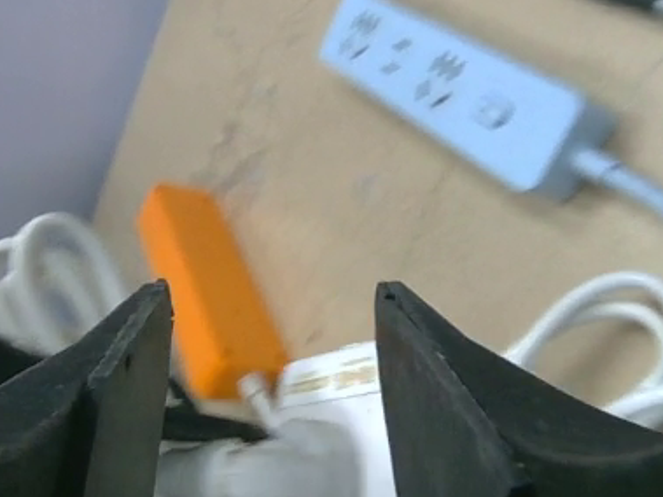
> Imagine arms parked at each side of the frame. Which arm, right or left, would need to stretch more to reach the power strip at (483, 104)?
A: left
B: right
A
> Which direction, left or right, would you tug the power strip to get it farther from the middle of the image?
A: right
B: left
A
